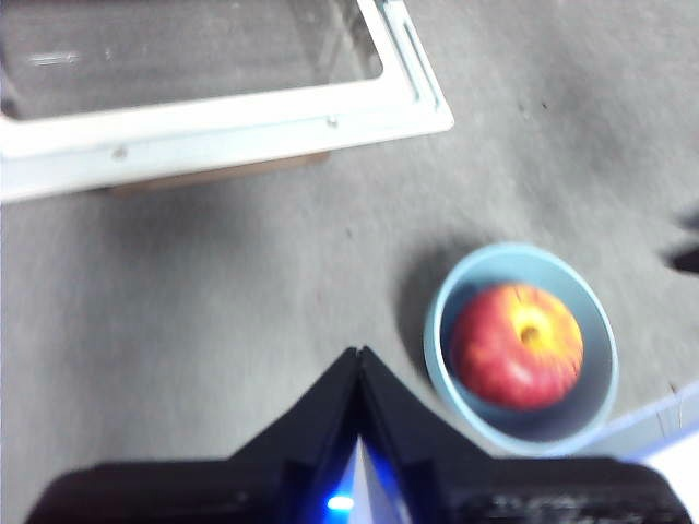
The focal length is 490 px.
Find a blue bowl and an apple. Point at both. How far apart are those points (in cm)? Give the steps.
Blue bowl: pixel (552, 431), depth ≈ 28.7 cm
Apple: pixel (516, 348), depth ≈ 27.4 cm
Offset in the image plane ≈ 5.6 cm
Depth offset = 28.7 - 27.4 = 1.3 cm
Distance = √(offset in the image plane² + depth offset²) = √(5.6² + 1.3²) = 5.7 cm
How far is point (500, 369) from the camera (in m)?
0.274
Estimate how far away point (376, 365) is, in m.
0.118
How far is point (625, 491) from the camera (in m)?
0.052
